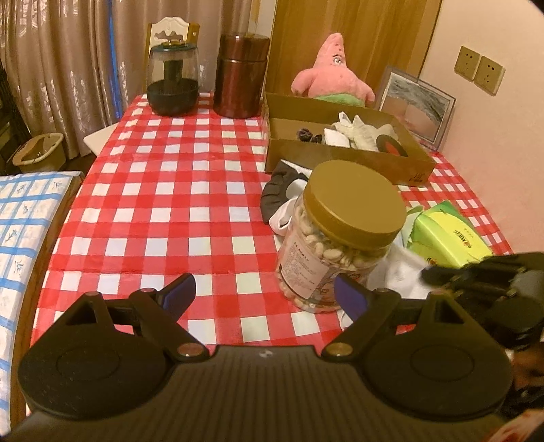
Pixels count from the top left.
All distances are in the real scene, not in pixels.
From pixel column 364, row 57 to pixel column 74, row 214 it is 0.79 meters.
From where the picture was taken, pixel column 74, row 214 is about 0.29 meters away.
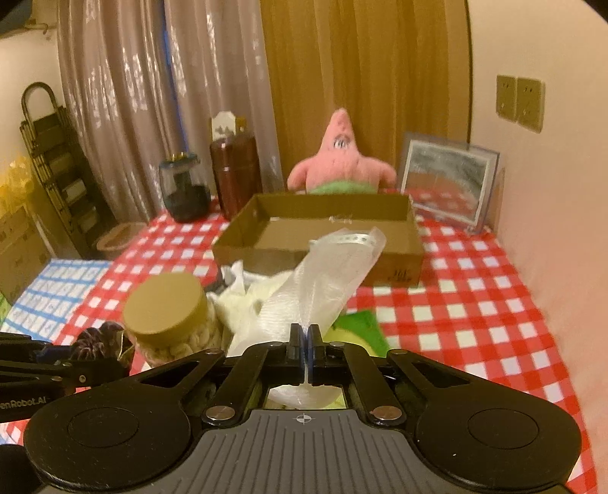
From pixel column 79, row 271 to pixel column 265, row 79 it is 1.35 meters.
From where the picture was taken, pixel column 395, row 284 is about 0.42 meters away.
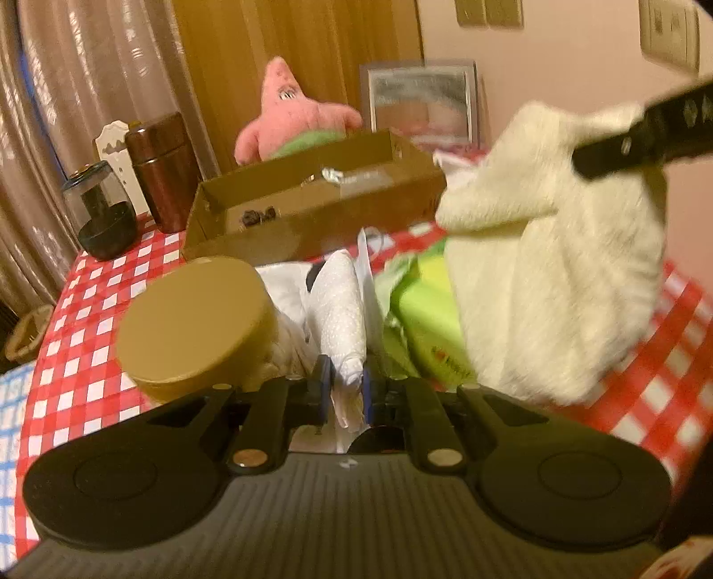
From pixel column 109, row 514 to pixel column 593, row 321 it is 0.19 meters.
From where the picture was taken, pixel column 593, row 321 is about 0.13 meters away.
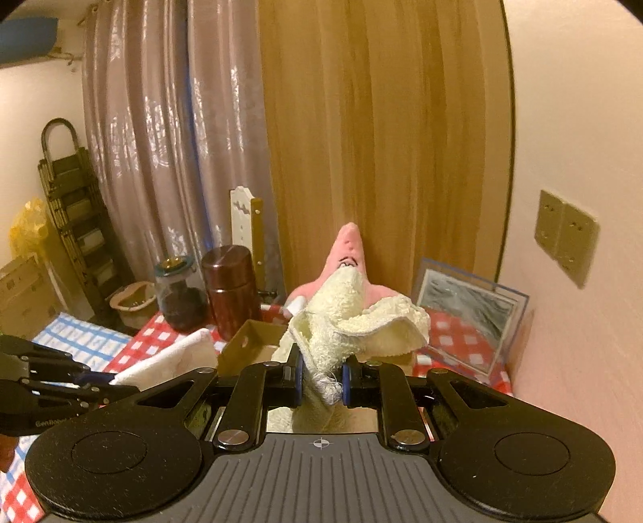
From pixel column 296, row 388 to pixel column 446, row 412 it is 0.05 meters.
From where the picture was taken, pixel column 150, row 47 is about 1.15 meters away.
